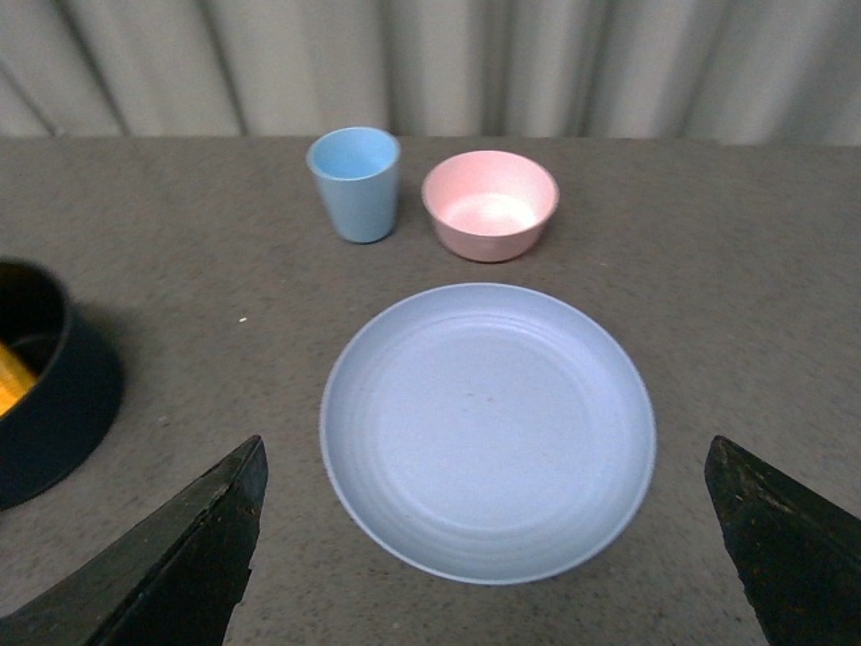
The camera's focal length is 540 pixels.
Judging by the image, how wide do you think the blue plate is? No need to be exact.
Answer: ~22 cm
